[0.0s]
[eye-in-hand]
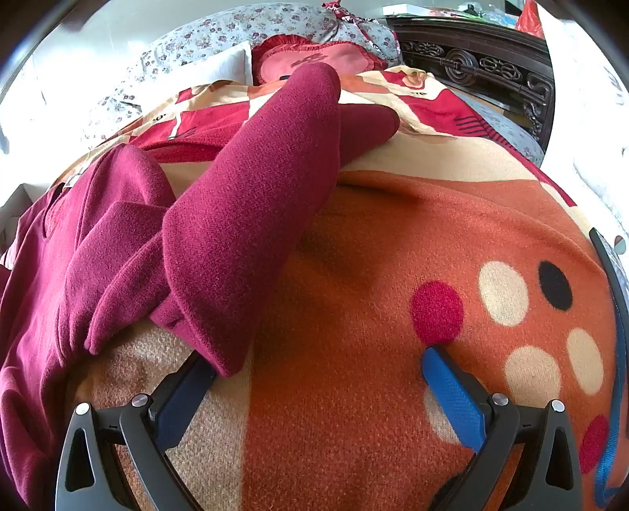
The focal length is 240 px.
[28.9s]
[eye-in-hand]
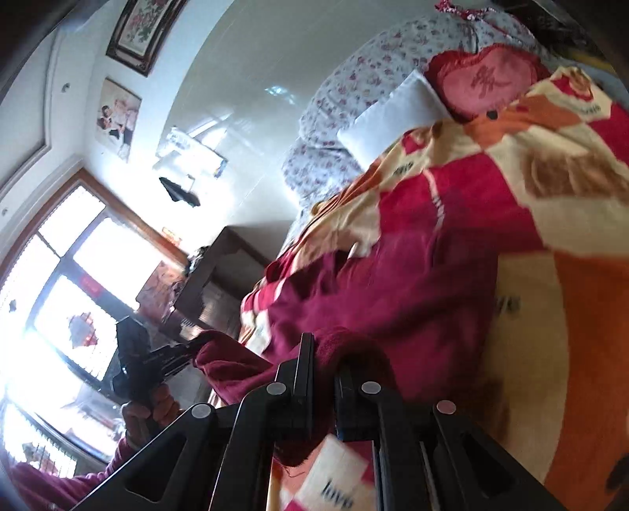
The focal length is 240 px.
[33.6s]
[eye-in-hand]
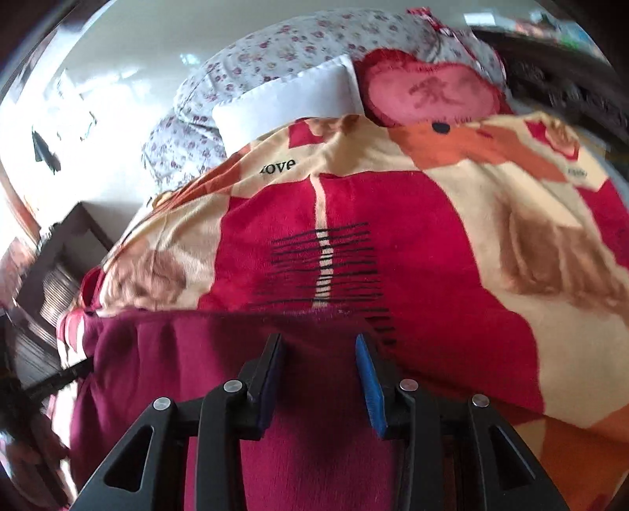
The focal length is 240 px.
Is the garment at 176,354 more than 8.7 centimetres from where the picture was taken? Yes
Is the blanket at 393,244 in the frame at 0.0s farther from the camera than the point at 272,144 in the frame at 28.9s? No
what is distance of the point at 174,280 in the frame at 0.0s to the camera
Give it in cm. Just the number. 7.0
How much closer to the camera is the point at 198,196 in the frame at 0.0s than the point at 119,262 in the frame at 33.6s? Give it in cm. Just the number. 20.8
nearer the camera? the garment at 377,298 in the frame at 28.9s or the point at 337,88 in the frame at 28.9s garment at 377,298 in the frame at 28.9s
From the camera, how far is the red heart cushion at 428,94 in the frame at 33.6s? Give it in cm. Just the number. 40.5
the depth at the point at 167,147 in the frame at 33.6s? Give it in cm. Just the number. 61.7
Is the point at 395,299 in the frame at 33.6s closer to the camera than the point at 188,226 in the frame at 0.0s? No
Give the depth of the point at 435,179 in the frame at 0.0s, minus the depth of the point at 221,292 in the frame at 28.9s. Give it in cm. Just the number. -242.6
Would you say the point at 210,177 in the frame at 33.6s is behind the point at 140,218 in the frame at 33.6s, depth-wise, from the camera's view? No
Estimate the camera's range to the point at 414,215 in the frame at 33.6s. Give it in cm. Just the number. 20.4
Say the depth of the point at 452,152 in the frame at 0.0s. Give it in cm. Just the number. 16.1
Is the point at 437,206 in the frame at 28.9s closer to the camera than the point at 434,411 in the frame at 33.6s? No
